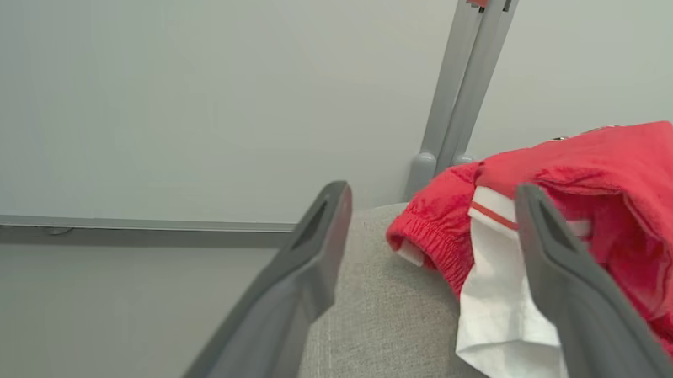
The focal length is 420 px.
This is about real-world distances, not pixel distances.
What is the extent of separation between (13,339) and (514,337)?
0.661 metres

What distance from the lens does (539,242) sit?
8.1 cm

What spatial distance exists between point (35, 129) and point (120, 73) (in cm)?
14.3

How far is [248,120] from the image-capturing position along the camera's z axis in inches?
23.15

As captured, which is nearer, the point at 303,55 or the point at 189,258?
the point at 303,55

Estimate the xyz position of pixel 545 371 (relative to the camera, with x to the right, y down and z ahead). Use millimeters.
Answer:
(99, 88, 187)

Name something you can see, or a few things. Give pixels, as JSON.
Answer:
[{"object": "clothing", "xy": [636, 236]}]

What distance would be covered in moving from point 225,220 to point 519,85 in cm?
49.9

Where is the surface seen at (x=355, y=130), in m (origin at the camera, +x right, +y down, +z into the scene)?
(0.029, -0.086, 0.602)

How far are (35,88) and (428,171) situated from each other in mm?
518

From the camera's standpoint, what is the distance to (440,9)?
1.624 ft

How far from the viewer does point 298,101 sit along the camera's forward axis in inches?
22.47

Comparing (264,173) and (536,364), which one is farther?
(264,173)

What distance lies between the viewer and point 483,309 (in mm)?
207

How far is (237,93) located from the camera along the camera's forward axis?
563mm

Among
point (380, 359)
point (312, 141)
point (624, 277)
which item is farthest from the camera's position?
point (312, 141)

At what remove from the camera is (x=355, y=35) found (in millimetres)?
516

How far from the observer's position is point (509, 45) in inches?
20.52
